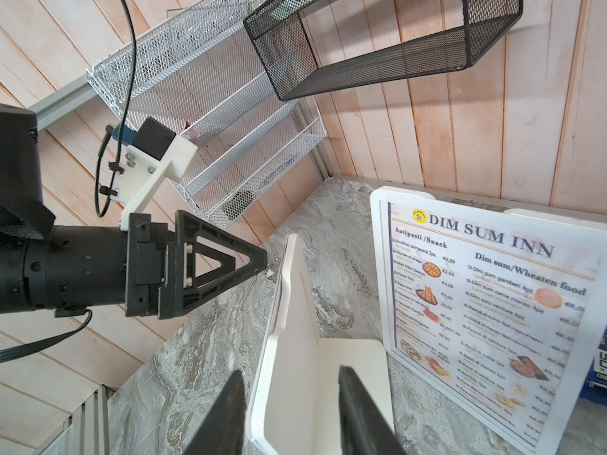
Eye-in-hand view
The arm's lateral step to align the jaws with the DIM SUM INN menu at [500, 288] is six inches to the right.
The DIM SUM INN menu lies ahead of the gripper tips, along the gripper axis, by four inches.
